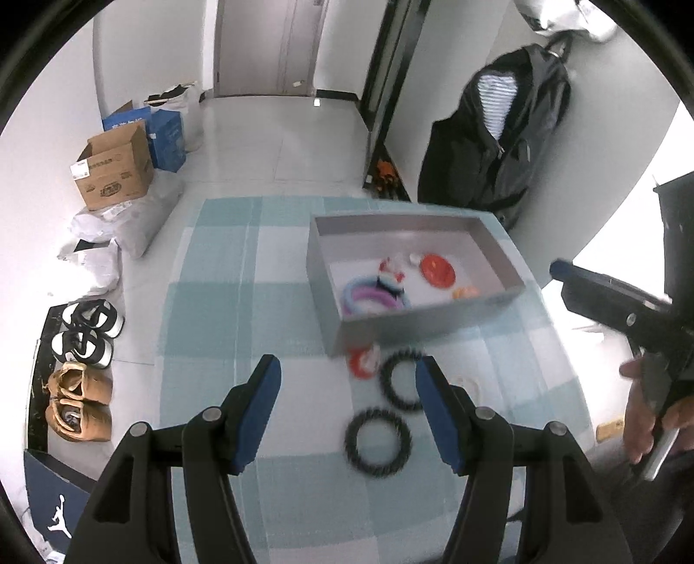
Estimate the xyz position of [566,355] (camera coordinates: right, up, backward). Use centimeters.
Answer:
(27.9, -7.6, -24.9)

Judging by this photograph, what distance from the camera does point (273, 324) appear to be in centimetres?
21.3

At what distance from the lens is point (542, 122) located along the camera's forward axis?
0.910ft

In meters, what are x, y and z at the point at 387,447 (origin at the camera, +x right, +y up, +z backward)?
(0.030, -0.112, -0.173)

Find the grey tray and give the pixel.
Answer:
(321, 278)

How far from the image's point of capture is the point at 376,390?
0.650ft

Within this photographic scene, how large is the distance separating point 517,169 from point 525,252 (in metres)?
0.18

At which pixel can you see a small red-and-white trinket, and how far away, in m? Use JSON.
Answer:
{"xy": [392, 269], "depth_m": 0.266}

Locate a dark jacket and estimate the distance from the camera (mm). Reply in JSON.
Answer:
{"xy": [495, 139], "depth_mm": 330}

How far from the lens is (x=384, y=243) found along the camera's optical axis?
10.05 inches

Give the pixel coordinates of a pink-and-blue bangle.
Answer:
(374,295)

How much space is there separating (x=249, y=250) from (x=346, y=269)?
99 millimetres

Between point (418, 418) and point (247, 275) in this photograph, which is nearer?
point (418, 418)

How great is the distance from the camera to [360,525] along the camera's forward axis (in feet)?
0.44

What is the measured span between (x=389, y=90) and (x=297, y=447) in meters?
1.01

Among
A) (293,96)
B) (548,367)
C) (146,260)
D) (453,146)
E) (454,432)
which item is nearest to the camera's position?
(454,432)

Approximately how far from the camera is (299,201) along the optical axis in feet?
1.01

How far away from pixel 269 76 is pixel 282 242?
7.405ft

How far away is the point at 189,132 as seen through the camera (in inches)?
38.42

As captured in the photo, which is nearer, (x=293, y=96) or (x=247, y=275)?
(x=247, y=275)

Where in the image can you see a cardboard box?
[115, 172]

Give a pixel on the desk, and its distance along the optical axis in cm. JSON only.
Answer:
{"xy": [208, 278], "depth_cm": 22.3}

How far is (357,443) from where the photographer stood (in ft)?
0.56
